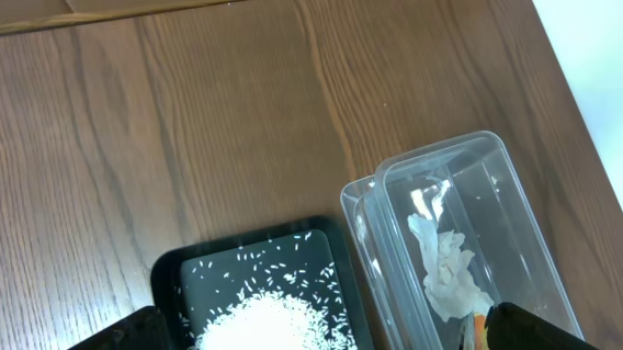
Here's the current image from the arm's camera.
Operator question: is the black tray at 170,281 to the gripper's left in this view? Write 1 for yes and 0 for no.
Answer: 1
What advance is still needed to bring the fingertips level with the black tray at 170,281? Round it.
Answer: 0.22 m
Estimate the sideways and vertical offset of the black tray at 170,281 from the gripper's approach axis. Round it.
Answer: 0.16 m left / 0.16 m down
